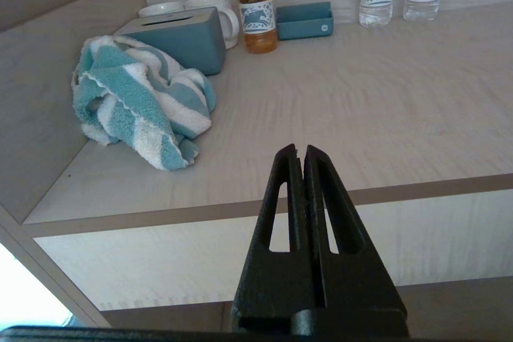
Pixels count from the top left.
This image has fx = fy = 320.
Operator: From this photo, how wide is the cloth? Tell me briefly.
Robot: Something like 0.183 m.
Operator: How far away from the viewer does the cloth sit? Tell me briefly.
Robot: It's roughly 0.339 m from the lens.
